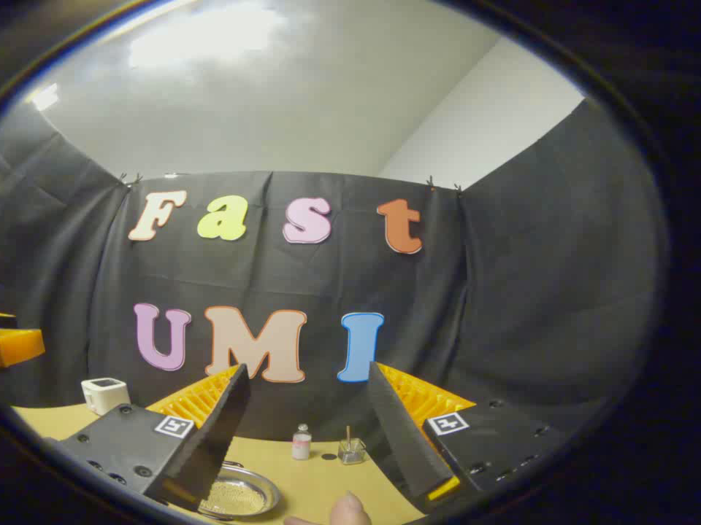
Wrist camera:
How far away does the small bottle located at x=301, y=441 sit from the point where this was shot? A rough figure will do. -> 50 centimeters.
Give me the difference in range between the spot at x=437, y=205 and the spot at x=259, y=289, the first being farther. A rough figure will do. -> 33 centimeters.
So which is further, the spot at x=358, y=347 or the spot at x=234, y=167? -> The spot at x=234, y=167.
Estimate how far from the lens the spot at x=389, y=273 is. A rough figure will do. -> 96 centimeters.
Estimate how far from the lens the spot at x=371, y=114 is. A rough figure will do. -> 144 centimeters.
